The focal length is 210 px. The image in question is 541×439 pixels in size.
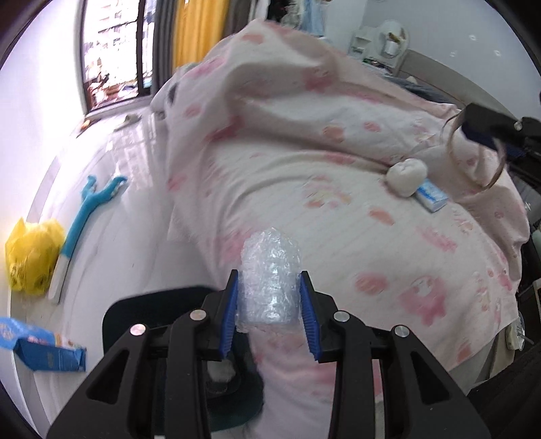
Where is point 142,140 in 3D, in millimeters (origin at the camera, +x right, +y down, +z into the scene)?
(-779, -514, 1037)

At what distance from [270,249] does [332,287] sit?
64mm

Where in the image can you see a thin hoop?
(473, 152)

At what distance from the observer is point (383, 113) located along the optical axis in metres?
0.254

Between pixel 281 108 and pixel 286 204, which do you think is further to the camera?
pixel 281 108

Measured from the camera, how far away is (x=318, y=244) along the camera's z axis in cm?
17.2

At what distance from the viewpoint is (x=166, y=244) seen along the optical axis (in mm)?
634

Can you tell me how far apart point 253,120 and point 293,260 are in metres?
0.217

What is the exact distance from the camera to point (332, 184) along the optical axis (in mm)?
219

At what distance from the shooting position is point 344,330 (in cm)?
6.6

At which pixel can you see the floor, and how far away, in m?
(128, 189), 0.768 m

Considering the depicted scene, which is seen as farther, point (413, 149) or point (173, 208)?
point (173, 208)

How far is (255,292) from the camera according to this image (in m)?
0.105

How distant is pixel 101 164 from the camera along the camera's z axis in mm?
853

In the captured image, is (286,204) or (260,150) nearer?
(286,204)

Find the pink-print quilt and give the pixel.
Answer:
(331, 111)

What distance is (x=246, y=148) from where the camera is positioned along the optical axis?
0.872 feet

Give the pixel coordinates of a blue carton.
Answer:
[44, 348]

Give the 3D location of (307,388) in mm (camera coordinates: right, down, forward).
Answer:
(33, 140, 134)

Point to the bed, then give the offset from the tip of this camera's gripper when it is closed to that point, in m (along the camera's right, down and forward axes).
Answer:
[355,216], offset (0.085, -0.042, 0.062)

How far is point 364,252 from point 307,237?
0.052 metres

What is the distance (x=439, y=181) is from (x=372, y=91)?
0.217 meters
